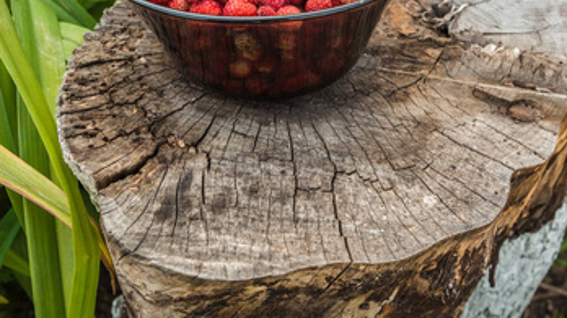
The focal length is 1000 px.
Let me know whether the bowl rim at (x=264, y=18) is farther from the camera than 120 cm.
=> no
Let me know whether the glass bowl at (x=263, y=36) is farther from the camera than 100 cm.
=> no
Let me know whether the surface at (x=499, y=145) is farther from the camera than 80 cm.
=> no
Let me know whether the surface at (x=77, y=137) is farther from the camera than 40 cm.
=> yes
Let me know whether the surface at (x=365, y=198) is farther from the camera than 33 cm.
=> yes
